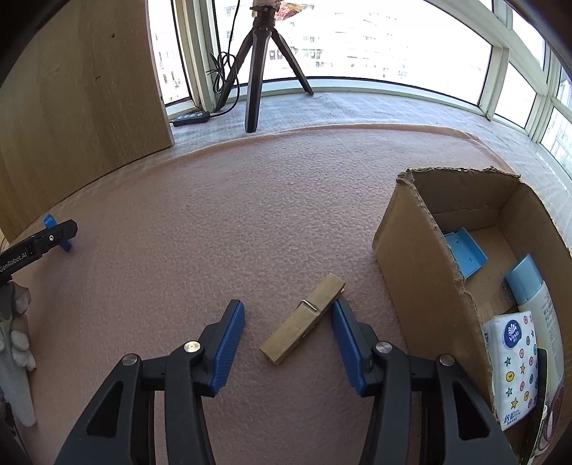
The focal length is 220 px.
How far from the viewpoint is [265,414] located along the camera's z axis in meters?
0.09

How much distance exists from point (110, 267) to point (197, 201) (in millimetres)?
101

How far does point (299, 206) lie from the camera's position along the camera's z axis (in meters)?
0.17

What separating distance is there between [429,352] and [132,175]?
1.117 ft

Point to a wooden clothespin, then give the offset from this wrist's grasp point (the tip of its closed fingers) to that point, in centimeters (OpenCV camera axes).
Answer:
(304, 318), offset (0.8, 0.1, -1.6)

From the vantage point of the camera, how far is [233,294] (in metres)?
0.13

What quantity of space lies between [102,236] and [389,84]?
621 millimetres

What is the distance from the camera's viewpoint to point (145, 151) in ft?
0.81

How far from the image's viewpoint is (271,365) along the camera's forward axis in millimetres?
107

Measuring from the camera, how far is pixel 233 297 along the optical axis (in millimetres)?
131

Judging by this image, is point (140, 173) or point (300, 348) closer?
point (300, 348)

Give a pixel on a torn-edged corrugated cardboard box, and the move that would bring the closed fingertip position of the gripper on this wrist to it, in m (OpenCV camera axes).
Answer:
(415, 258), offset (0.059, -0.032, -0.039)

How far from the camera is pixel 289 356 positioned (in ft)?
0.36

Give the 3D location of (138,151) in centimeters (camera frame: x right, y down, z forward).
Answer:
(-21.3, -13.8, 24.2)

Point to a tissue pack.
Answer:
[515, 361]

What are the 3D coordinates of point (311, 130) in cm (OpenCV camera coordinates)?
(3.1, -14.8, 24.7)

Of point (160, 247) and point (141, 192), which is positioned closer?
point (160, 247)

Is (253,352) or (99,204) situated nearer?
(253,352)

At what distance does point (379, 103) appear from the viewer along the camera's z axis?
33.4 centimetres

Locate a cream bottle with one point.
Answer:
(536, 297)

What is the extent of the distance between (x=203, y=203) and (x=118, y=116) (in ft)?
0.70

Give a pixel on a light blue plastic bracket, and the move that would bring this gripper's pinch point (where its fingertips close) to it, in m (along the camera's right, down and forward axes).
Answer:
(467, 256), offset (0.131, -0.031, -0.008)
